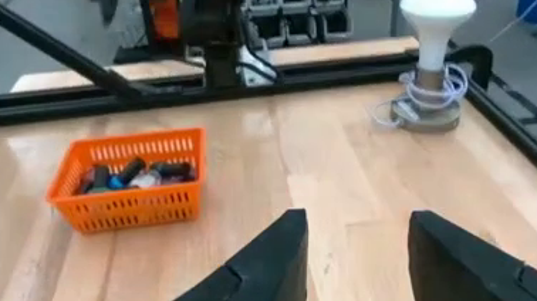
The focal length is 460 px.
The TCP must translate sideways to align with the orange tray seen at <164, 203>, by 16.1 cm left.
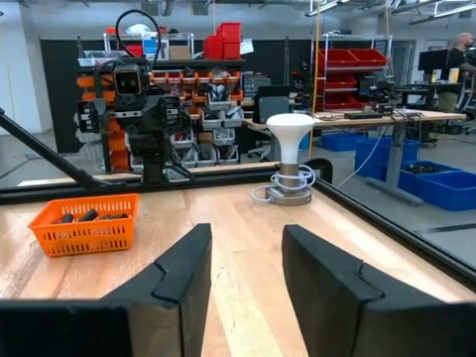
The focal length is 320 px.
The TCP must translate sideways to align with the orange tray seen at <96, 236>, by 18.5 cm left.
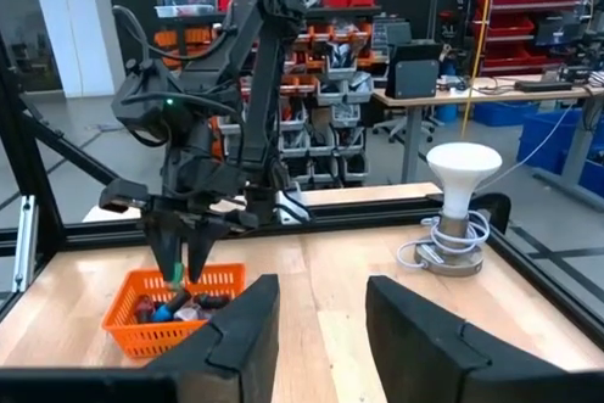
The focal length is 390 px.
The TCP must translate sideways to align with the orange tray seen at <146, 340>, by 15.9 cm left.
